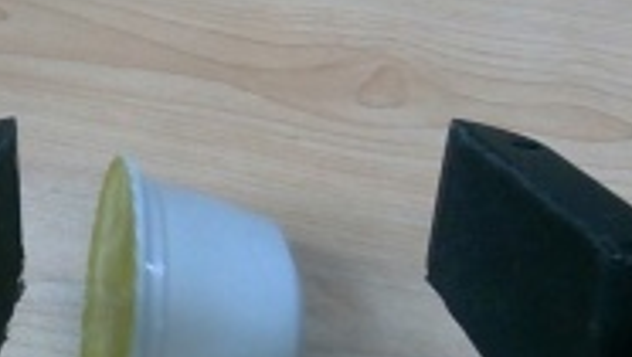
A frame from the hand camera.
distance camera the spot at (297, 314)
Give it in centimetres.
approx. 12.3 centimetres
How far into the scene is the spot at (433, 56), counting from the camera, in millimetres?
approx. 200 millimetres
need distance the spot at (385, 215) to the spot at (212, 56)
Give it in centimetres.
approx. 6.2 centimetres
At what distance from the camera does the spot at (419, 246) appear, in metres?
approx. 0.167 metres
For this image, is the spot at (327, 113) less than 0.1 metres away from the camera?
nope
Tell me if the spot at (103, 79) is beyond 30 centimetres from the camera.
nope
